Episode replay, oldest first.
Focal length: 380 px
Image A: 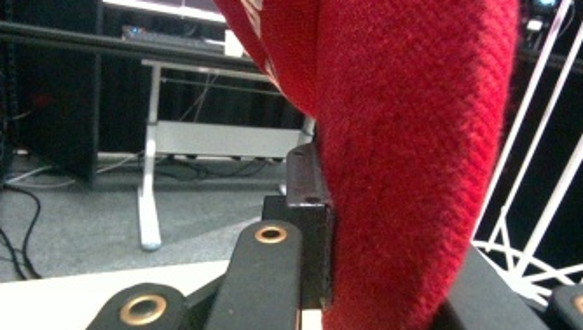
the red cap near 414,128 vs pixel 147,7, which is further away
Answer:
Pixel 147,7.
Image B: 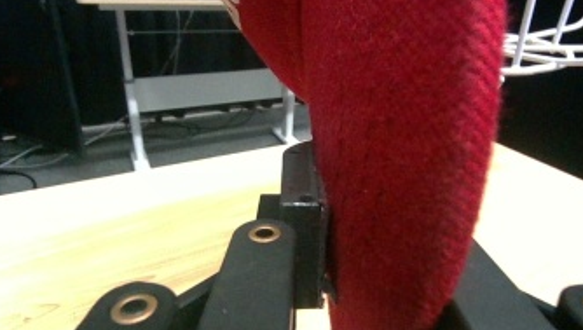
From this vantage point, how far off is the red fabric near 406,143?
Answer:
6 centimetres.
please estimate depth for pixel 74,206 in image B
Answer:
40 centimetres.
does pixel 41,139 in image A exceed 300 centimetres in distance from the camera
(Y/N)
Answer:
N.
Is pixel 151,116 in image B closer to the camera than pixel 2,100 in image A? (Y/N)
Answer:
N.
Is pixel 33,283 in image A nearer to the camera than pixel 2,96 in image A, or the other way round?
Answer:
Pixel 33,283 in image A.
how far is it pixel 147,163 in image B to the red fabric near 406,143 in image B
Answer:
165 centimetres.
